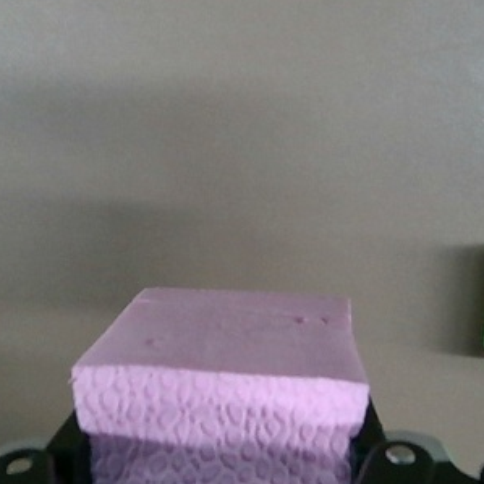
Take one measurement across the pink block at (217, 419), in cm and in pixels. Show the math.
Real size: about 5.7 cm
Opposite edges: (78, 418), (361, 421)
Apparent size = sqrt((361 - 78)^2 + (421 - 418)^2) = 283 px
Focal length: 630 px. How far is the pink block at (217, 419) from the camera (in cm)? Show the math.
Depth = focal length * real size / apparent size = 630 * 5.7 / 283 = 12.7 cm
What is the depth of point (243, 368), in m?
0.127
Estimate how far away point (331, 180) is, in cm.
34.5
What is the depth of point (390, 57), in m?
0.335
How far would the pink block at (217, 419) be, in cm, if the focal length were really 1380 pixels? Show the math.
Depth = focal length * real size / apparent size = 1380 * 5.7 / 283 = 27.8 cm
